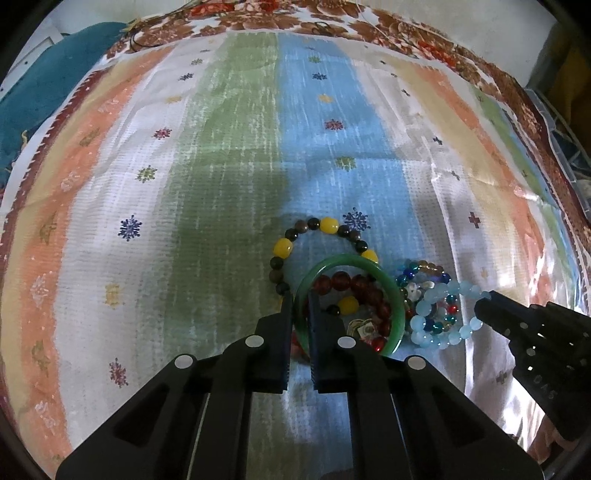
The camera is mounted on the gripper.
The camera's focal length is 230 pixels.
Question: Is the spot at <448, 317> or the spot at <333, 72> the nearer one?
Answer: spot at <448, 317>

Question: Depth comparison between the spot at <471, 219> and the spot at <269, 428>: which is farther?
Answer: spot at <471, 219>

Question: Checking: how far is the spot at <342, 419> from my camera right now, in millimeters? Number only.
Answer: 118

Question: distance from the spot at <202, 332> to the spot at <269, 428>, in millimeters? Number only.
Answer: 77

